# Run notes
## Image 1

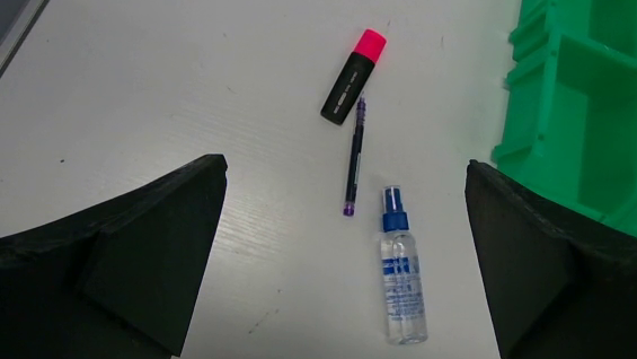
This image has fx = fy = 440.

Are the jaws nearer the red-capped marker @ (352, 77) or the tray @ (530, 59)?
The red-capped marker
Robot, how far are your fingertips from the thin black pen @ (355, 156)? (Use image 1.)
10.5 inches
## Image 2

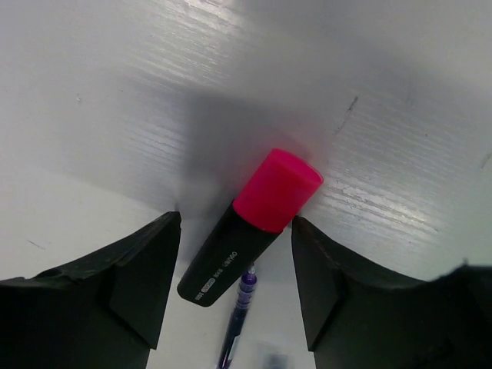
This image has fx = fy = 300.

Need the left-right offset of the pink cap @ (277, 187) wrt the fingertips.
Right by 0.7 inches
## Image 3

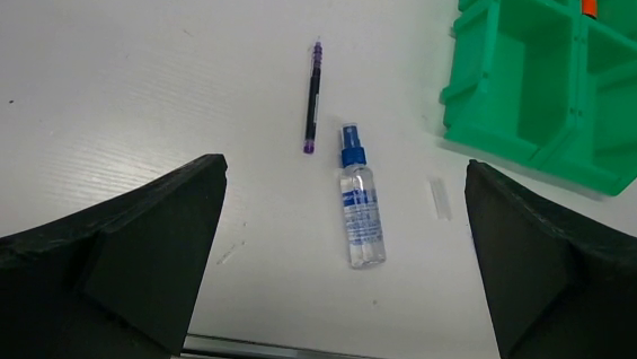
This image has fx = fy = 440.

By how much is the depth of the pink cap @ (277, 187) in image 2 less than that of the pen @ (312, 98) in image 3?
12.0 inches
